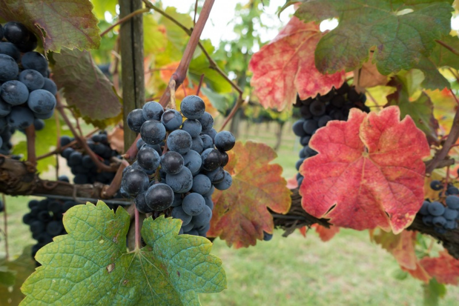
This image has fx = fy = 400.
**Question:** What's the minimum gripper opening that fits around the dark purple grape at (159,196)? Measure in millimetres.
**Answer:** approximately 13 millimetres

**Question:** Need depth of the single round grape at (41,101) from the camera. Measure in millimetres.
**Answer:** approximately 238 millimetres

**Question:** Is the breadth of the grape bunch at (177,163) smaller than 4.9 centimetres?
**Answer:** no

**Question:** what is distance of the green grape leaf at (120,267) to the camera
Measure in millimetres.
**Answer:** approximately 198 millimetres

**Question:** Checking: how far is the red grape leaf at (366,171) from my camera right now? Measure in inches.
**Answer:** approximately 11.4 inches

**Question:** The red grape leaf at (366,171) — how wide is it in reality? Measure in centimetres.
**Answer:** approximately 10.1 centimetres

